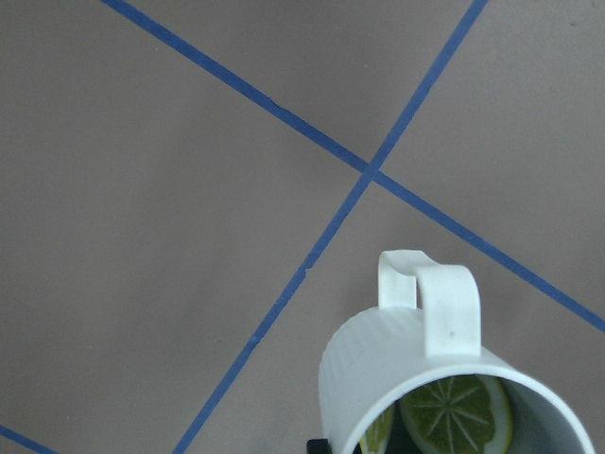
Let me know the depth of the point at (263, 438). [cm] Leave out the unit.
42.7

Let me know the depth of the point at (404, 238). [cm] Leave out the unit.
38.7

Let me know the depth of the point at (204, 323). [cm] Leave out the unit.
39.8

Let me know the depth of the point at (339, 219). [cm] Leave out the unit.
38.1

